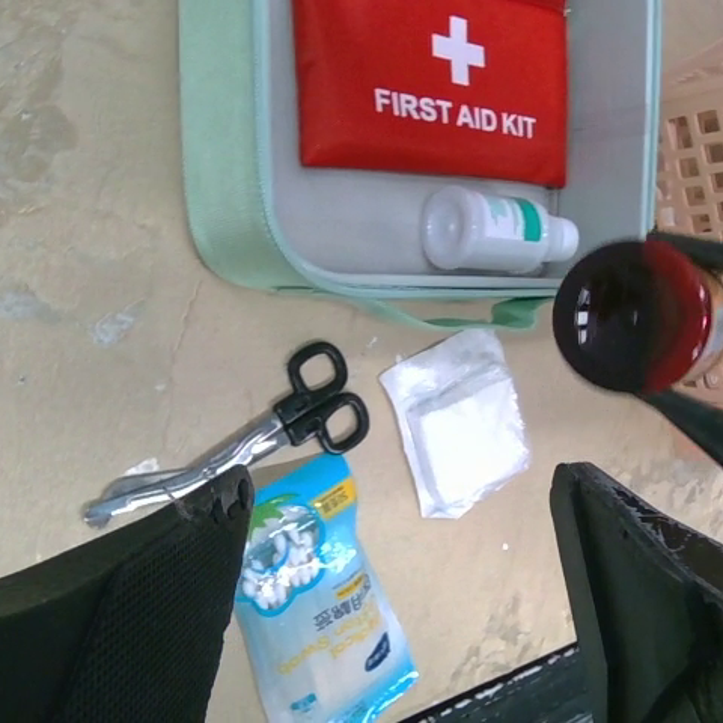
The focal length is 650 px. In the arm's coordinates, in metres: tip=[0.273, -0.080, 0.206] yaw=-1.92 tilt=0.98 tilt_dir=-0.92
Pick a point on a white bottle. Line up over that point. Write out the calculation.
White bottle: pixel (490, 232)
Spot straight below the gripper: (163, 402)
Offset right in the picture ≈ 0.153 m
Offset up in the picture ≈ 0.088 m
Picture right, in the arm's axes = (cos(yaw), sin(yaw)) = (cos(-1.92), sin(-1.92)) = (-0.342, -0.940)
Picture up, in the arm's axes = (-sin(yaw), cos(yaw)) = (0.940, -0.342)
Move = offset right × picture right + offset up × picture up = 0.153 × (-0.342, -0.940) + 0.088 × (0.940, -0.342) = (0.030, -0.174) m
New position = tip + move = (0.273, -0.080) + (0.030, -0.174) = (0.303, -0.254) m
Distance to move = √(0.030² + (-0.174)²) = 0.177 m
Lined up before the move (within 0.02 m)? 0.177 ≥ 0.02, so no
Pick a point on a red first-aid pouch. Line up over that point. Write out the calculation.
Red first-aid pouch: pixel (433, 79)
Spot straight below the gripper: (163, 402)
Offset right in the picture ≈ 0.132 m
Offset up in the picture ≈ 0.170 m
Picture right, in the arm's axes = (cos(yaw), sin(yaw)) = (cos(-1.92), sin(-1.92)) = (-0.342, -0.940)
Picture up, in the arm's axes = (-sin(yaw), cos(yaw)) = (0.940, -0.342)
Move = offset right × picture right + offset up × picture up = 0.132 × (-0.342, -0.940) + 0.170 × (0.940, -0.342) = (0.115, -0.182) m
New position = tip + move = (0.273, -0.080) + (0.115, -0.182) = (0.388, -0.262) m
Distance to move = √(0.115² + (-0.182)²) = 0.215 m
Lined up before the move (within 0.02 m)? 0.215 ≥ 0.02, so no
